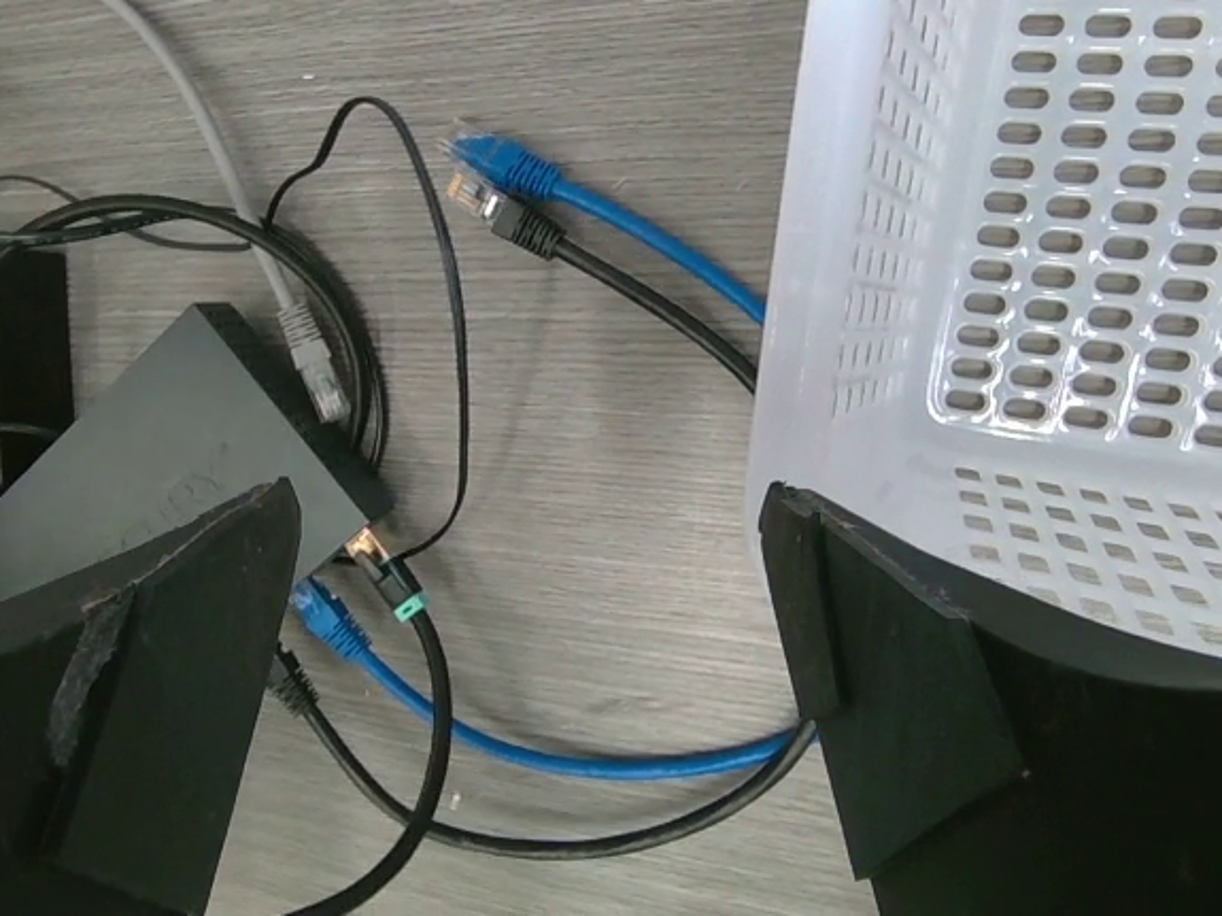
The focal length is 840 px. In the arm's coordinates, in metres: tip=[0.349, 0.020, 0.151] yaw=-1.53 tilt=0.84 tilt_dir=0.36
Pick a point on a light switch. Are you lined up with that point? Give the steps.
Light switch: pixel (139, 460)
Where the gripper would land if it went straight down: (670, 424)
Error right in the image ≈ -0.196 m
Error up in the image ≈ -0.019 m
Image right, in the arm's axes = (cos(yaw), sin(yaw)) = (cos(-1.53), sin(-1.53)) = (0.041, -0.999)
Image up, in the arm's axes = (-sin(yaw), cos(yaw)) = (0.999, 0.041)
Move = error right × image right + error up × image up = -0.196 × (0.041, -0.999) + (-0.019) × (0.999, 0.041) = (-0.027, 0.195) m
New position = tip + move = (0.349, 0.020) + (-0.027, 0.195) = (0.322, 0.215) m
Length of the move = √((-0.027)² + 0.195²) = 0.197 m
Lined up (within 0.02 m)? 0.197 ≥ 0.02, so no
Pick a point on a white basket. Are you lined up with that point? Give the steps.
White basket: pixel (1053, 215)
Where the gripper would land if it went straight down: (670, 424)
Error right in the image ≈ 0.109 m
Error up in the image ≈ 0.064 m
Image right, in the arm's axes = (cos(yaw), sin(yaw)) = (cos(-1.53), sin(-1.53)) = (0.041, -0.999)
Image up, in the arm's axes = (-sin(yaw), cos(yaw)) = (0.999, 0.041)
Move = error right × image right + error up × image up = 0.109 × (0.041, -0.999) + 0.064 × (0.999, 0.041) = (0.068, -0.106) m
New position = tip + move = (0.349, 0.020) + (0.068, -0.106) = (0.417, -0.086) m
Length of the move = √(0.068² + (-0.106)²) = 0.126 m
Lined up (within 0.02 m)? 0.126 ≥ 0.02, so no
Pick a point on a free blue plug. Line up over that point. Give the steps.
Free blue plug: pixel (496, 162)
Where the gripper would land if it went straight down: (670, 424)
Error right in the image ≈ -0.055 m
Error up in the image ≈ 0.084 m
Image right, in the arm's axes = (cos(yaw), sin(yaw)) = (cos(-1.53), sin(-1.53)) = (0.041, -0.999)
Image up, in the arm's axes = (-sin(yaw), cos(yaw)) = (0.999, 0.041)
Move = error right × image right + error up × image up = -0.055 × (0.041, -0.999) + 0.084 × (0.999, 0.041) = (0.082, 0.058) m
New position = tip + move = (0.349, 0.020) + (0.082, 0.058) = (0.431, 0.078) m
Length of the move = √(0.082² + 0.058²) = 0.100 m
Already lined up (within 0.02 m)? 0.100 ≥ 0.02, so no
